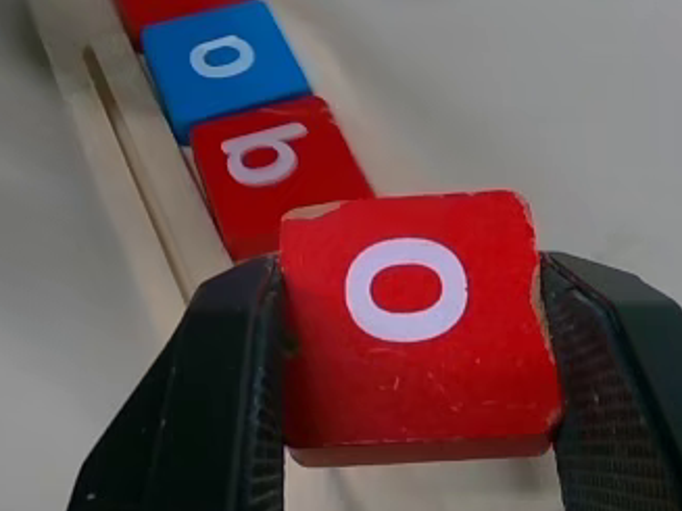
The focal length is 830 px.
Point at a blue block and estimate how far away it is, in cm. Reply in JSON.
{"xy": [222, 63], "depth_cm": 17.8}
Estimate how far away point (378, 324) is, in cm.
9.3
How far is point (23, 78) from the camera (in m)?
0.188
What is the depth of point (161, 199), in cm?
16.6
